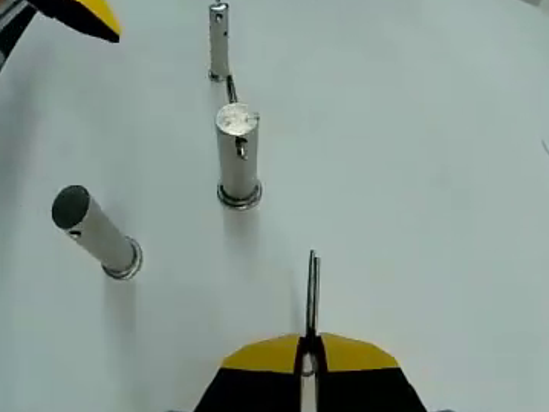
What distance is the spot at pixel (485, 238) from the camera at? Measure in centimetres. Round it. about 19 centimeters
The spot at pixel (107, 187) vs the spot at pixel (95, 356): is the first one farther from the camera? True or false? true
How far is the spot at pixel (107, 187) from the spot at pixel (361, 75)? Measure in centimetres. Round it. about 22 centimeters
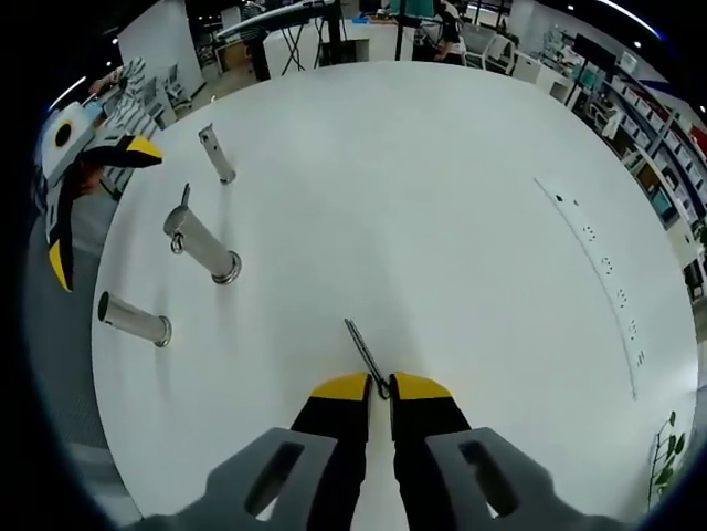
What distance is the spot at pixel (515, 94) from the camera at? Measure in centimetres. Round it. about 35 centimeters
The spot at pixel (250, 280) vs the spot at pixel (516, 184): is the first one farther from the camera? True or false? false
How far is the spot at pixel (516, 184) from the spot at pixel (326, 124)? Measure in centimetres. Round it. about 22 centimeters
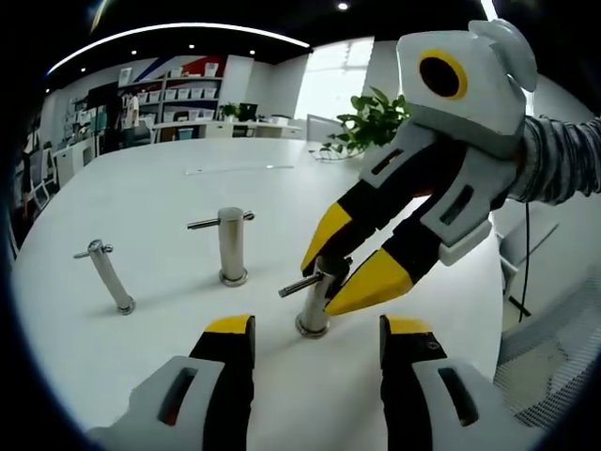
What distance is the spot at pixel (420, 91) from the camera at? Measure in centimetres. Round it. about 8 centimeters
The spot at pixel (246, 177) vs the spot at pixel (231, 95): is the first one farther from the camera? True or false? false
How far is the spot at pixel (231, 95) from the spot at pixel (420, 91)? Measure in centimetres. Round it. about 557 centimeters
